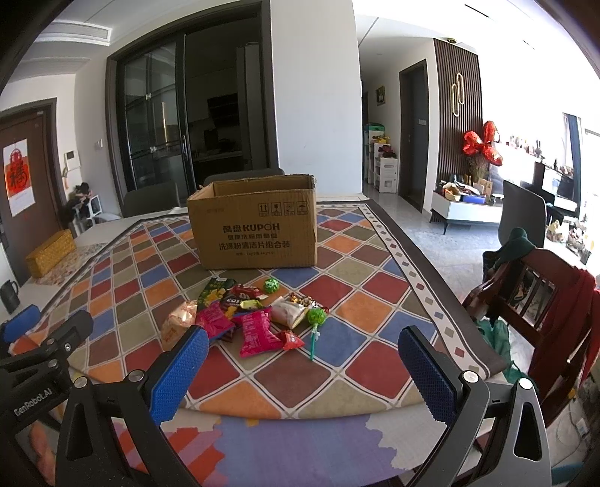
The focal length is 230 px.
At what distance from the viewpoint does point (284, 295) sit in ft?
1.218

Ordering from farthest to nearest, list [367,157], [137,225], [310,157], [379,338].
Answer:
1. [367,157]
2. [310,157]
3. [137,225]
4. [379,338]

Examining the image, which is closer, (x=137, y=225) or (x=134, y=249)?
(x=134, y=249)

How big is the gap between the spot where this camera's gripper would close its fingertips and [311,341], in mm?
174

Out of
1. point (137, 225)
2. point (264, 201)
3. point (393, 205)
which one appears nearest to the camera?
point (264, 201)

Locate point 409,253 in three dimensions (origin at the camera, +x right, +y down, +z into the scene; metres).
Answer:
(0.229, -0.010, 0.462)

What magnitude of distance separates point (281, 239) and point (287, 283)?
78 mm

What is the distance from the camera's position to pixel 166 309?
13.52 inches

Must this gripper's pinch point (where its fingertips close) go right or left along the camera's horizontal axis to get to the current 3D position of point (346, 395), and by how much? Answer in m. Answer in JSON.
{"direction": "right", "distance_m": 0.045}

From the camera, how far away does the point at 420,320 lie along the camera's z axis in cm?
29.7

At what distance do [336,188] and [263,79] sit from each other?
97.4cm

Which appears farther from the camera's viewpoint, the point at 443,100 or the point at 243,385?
the point at 443,100

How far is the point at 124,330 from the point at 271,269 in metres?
0.303

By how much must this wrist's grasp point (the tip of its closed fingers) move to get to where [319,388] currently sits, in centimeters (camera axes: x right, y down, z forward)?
(1.6, 10.5, 9.2)

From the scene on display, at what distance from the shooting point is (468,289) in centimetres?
139.7

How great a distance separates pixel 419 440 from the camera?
0.155m

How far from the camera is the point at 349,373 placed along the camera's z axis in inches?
9.27

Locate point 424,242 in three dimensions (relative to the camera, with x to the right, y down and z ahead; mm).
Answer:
(1189, -155, 2049)

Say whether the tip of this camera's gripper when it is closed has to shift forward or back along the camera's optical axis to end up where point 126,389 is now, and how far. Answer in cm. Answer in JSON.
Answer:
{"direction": "back", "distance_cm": 7.9}

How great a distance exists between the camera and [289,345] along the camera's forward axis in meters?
0.269

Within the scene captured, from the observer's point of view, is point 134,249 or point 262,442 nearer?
point 262,442

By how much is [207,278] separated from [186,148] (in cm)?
160.0

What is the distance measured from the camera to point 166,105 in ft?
4.394

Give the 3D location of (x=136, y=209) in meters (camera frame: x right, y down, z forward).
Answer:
(-0.867, -0.250, 0.960)

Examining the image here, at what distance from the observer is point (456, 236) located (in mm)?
2139

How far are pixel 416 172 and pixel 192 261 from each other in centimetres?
342.6

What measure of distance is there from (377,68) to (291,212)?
4.434m
